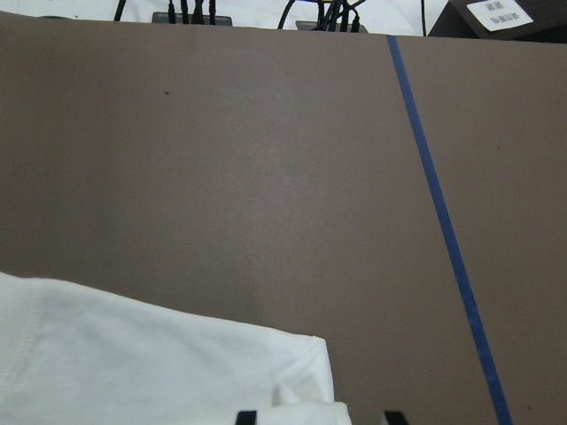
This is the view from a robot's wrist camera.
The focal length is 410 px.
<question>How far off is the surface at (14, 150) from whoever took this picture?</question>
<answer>29.3 centimeters</answer>
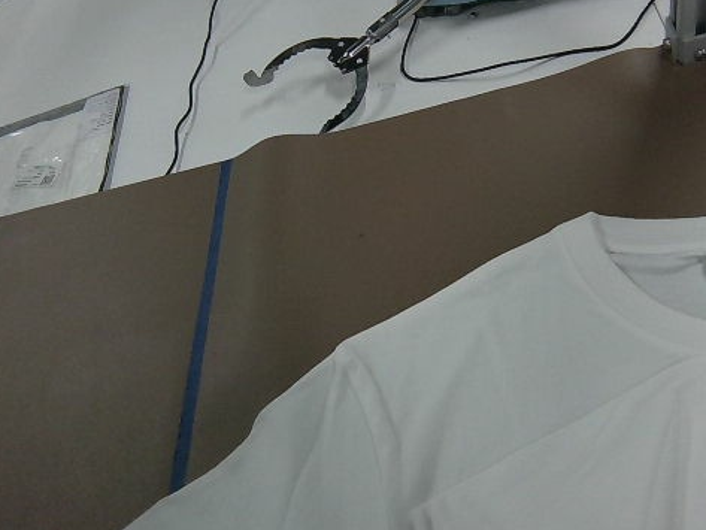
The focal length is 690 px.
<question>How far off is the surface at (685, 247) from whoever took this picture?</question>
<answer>40.3 centimeters</answer>
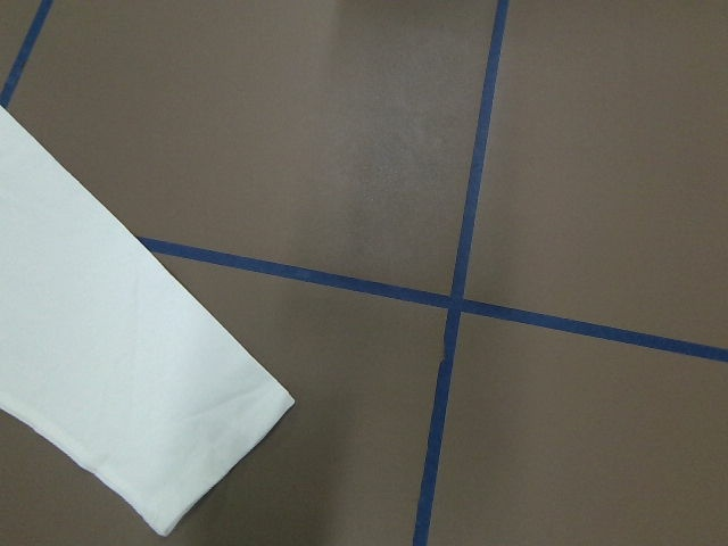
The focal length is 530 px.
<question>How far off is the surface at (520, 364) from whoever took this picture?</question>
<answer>39.4 centimeters</answer>
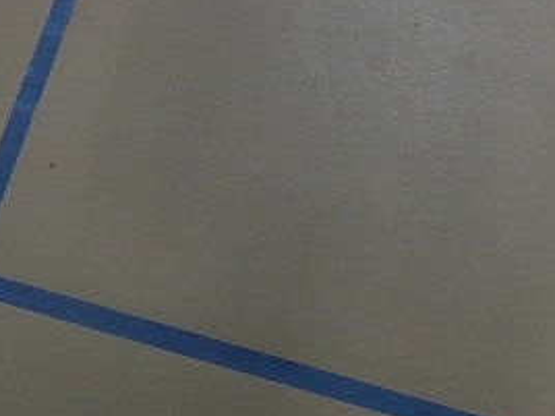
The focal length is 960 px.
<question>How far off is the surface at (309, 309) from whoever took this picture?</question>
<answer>40.3 centimeters</answer>
